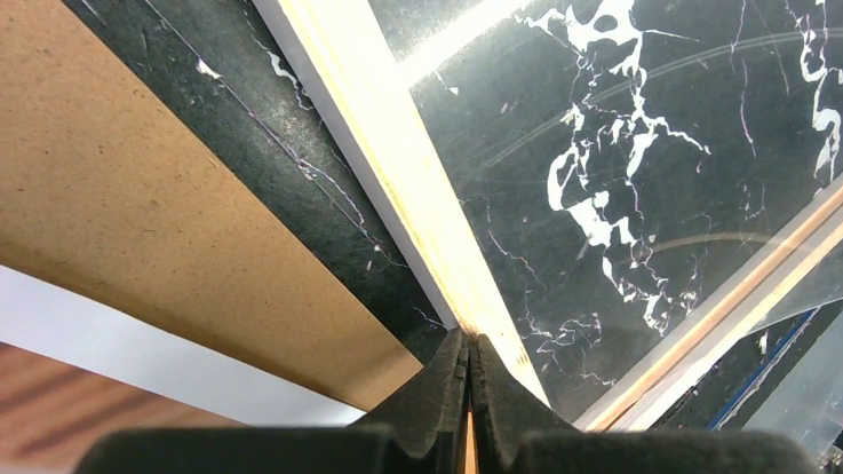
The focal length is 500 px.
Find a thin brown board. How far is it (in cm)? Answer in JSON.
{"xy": [136, 226], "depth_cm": 10.1}
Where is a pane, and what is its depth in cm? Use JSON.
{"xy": [644, 125], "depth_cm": 17.9}
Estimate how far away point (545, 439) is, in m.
0.033
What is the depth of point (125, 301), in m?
0.106
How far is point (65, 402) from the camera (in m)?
0.107
